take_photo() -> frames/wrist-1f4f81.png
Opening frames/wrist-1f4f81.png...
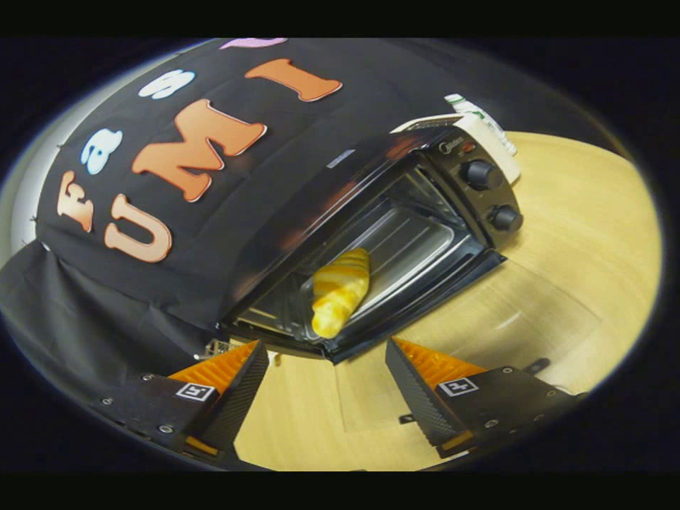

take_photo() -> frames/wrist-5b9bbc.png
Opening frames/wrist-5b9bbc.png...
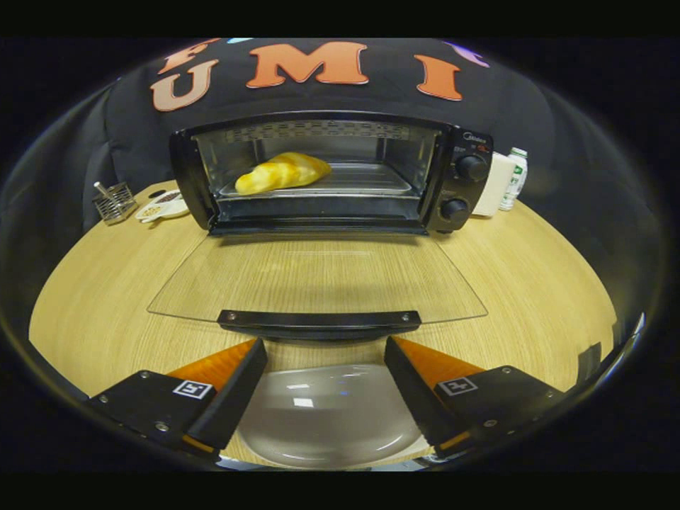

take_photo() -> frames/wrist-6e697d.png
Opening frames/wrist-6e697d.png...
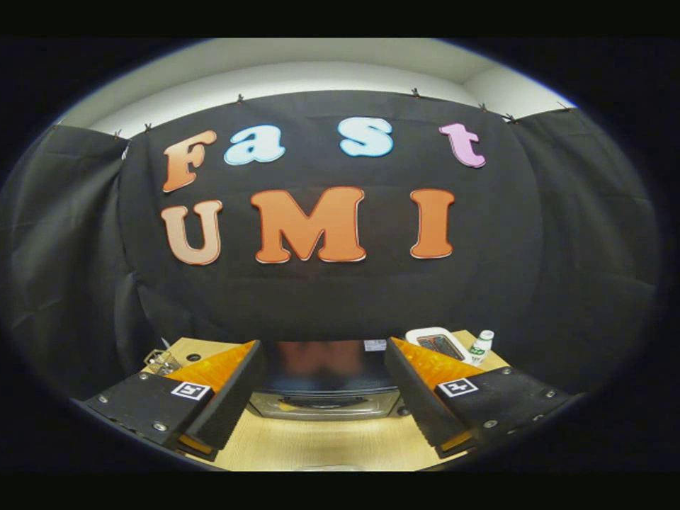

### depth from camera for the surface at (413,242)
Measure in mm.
780 millimetres.

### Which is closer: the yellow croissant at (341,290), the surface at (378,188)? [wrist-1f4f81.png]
The surface at (378,188).

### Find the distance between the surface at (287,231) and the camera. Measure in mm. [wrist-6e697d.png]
765 millimetres.

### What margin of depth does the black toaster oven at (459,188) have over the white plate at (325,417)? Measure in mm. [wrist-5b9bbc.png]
103 millimetres.

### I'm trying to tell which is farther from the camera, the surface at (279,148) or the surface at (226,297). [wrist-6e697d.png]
The surface at (226,297).

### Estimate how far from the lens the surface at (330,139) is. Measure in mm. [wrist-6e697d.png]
700 millimetres.

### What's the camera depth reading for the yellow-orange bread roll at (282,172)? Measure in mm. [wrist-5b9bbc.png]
259 millimetres.

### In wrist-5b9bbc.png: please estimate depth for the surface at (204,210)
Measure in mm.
268 millimetres.

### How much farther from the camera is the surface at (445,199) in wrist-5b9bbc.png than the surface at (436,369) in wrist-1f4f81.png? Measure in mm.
143 millimetres.

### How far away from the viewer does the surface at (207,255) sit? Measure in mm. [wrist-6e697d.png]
787 millimetres.

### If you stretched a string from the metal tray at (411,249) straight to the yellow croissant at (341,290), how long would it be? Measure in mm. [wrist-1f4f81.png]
101 millimetres.

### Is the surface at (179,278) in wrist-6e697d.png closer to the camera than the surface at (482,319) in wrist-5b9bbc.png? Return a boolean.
False

